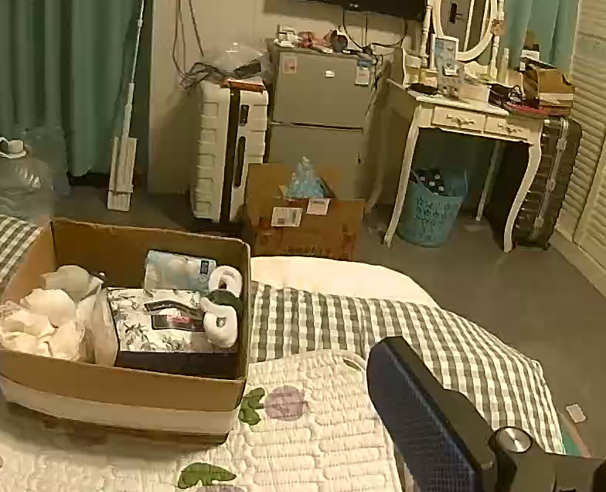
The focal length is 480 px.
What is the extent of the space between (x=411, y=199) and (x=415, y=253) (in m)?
0.244

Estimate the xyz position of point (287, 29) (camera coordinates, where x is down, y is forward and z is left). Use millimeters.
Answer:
(-941, 1949, 33)

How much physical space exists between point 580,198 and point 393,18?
4.525 feet

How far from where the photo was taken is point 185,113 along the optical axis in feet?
6.974

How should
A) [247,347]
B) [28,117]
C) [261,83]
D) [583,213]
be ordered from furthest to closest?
[583,213]
[28,117]
[261,83]
[247,347]

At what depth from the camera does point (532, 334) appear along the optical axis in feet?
5.794

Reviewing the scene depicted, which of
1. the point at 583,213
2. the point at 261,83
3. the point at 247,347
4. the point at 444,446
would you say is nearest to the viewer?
the point at 444,446

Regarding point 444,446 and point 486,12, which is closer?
point 444,446

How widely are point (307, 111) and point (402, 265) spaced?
2.524ft

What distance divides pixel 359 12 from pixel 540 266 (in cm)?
153.0

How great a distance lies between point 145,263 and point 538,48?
2.515m

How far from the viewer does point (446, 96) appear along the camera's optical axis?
77.78 inches

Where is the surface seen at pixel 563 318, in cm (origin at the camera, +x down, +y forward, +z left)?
(33.7, 188.4, -117.8)

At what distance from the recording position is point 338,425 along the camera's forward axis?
449 millimetres

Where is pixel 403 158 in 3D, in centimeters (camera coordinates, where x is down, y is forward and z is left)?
(-36.6, 203.0, -44.9)

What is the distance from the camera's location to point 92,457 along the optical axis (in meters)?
0.374

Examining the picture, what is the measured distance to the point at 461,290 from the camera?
197.4cm

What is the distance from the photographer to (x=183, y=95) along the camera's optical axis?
208.6 centimetres

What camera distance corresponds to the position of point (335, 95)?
186.3 centimetres

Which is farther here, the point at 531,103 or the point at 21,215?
the point at 531,103

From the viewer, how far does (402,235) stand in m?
2.243

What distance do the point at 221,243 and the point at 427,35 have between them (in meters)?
1.985

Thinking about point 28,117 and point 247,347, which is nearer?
point 247,347
